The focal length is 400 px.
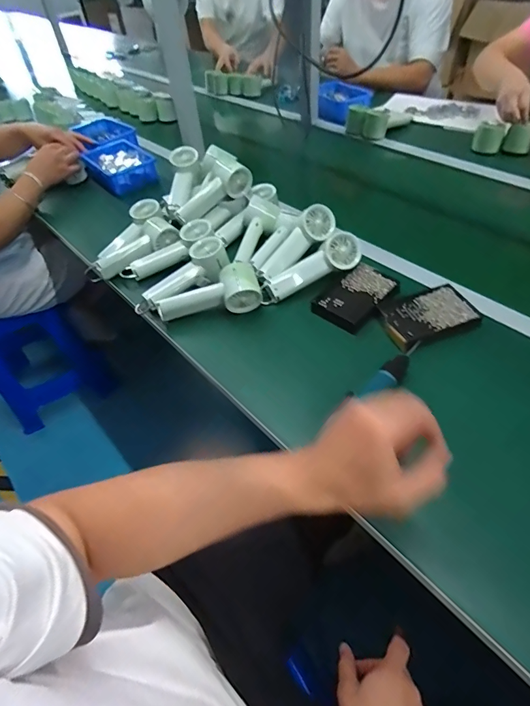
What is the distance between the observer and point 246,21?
1902mm

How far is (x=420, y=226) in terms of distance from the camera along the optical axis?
1.148m

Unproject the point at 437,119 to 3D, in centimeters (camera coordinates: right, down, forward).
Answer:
(53.2, -72.1, 122.3)

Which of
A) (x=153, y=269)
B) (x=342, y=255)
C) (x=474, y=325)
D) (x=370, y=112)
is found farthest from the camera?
(x=370, y=112)

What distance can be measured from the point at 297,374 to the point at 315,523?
30.3 centimetres

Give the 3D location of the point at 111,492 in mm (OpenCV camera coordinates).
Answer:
(-146, 134, 380)

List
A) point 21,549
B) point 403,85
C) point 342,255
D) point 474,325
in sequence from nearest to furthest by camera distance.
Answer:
point 21,549
point 474,325
point 342,255
point 403,85

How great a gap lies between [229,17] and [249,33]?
0.112m

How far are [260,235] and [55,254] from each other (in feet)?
2.505

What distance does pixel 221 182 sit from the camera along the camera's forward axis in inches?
32.68

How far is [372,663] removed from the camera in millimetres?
478

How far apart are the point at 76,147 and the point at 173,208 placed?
0.487 m

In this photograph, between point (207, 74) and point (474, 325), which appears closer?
point (474, 325)

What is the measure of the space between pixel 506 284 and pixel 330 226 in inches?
28.77

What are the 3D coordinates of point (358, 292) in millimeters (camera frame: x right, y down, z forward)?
(162, -105, 687)

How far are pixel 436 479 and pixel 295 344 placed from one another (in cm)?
46.2

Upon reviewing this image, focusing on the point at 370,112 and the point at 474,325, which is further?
the point at 370,112

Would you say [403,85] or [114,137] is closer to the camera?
[114,137]

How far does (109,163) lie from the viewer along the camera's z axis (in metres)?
1.096

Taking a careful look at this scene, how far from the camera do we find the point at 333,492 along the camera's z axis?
350mm

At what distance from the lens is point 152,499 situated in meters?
0.385

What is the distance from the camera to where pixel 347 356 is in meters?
0.785

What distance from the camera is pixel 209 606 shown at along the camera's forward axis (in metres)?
0.528
